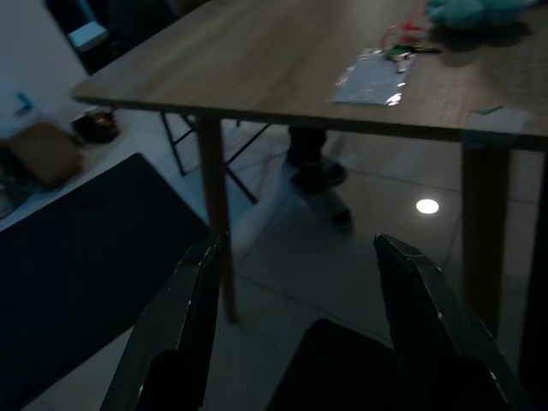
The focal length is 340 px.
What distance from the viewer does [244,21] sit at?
1.761 feet

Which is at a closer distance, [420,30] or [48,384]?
[420,30]

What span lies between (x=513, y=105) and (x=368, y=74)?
0.412 ft

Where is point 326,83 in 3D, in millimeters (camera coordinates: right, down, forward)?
(50, -119, 332)

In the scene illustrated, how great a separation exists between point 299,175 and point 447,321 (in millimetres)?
1050

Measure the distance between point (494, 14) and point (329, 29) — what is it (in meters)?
0.184

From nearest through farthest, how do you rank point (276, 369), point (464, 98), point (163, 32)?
point (464, 98) → point (163, 32) → point (276, 369)

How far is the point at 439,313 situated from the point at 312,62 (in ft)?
1.144

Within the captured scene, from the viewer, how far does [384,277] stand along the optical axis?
0.393 ft

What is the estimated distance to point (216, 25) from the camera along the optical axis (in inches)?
22.10

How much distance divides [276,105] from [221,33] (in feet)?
0.899

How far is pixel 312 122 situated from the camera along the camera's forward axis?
0.301 m

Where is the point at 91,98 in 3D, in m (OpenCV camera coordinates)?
(-0.247, -0.145, 0.459)

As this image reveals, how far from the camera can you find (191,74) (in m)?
0.431

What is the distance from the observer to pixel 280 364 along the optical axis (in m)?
0.834

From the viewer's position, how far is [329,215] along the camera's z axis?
106.1cm

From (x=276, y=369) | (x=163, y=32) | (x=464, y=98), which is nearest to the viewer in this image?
(x=464, y=98)

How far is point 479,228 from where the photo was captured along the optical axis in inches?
16.05

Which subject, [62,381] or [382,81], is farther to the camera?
[62,381]

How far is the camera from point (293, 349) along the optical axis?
852mm

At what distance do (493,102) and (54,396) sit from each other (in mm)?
1132

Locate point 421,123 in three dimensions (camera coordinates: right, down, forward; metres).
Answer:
(0.110, -0.062, 0.256)

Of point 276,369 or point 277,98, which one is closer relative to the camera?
point 277,98
